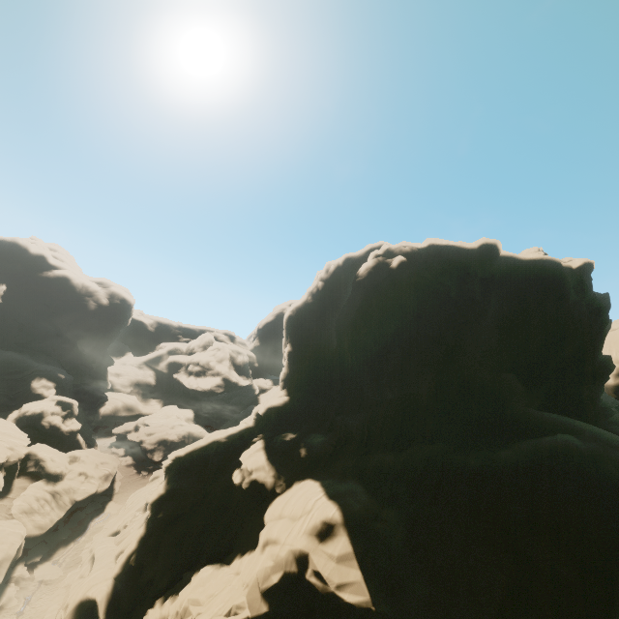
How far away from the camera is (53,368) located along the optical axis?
58906 millimetres

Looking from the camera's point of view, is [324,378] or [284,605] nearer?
[284,605]

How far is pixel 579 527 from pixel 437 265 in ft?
73.5

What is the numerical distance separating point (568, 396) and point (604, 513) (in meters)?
13.5

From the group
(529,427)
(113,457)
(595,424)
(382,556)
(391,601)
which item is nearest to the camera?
(391,601)

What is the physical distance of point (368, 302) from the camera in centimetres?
3003

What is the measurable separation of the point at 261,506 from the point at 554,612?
2046cm

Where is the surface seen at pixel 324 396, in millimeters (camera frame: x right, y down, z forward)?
(1651, 9536, 34094)

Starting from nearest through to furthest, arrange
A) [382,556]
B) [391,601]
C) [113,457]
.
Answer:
[391,601], [382,556], [113,457]

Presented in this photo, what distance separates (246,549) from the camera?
24250mm

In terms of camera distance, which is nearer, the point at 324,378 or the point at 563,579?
the point at 563,579

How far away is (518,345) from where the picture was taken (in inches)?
1247

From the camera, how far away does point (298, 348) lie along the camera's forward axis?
114 ft

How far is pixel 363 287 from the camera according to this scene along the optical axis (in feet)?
102

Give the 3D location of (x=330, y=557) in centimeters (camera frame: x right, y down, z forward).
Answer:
(136, 1623, 2025)

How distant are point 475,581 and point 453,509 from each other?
4.23 m

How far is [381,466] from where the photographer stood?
2717 centimetres

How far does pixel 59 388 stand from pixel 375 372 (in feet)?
192

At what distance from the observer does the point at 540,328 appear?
31875 millimetres

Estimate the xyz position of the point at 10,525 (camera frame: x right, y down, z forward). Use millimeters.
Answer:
(-31615, 22830, 32688)

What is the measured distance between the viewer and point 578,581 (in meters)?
19.4

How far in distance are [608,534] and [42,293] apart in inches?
3727

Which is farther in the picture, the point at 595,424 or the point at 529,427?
the point at 595,424
